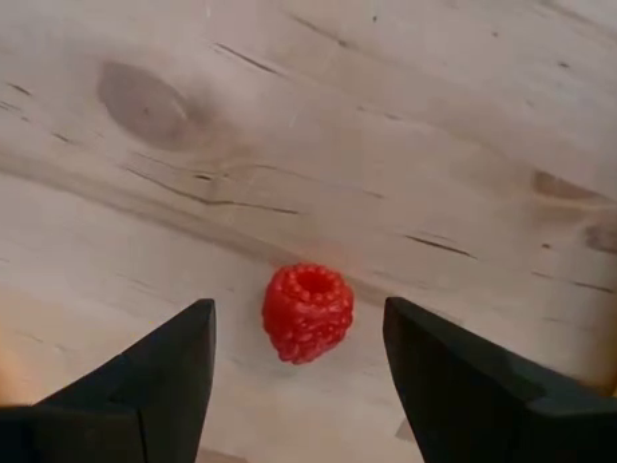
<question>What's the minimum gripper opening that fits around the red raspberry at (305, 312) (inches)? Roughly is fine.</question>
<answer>1 inch or so.</answer>
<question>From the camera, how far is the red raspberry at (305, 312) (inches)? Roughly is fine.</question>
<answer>It's 4 inches away.</answer>
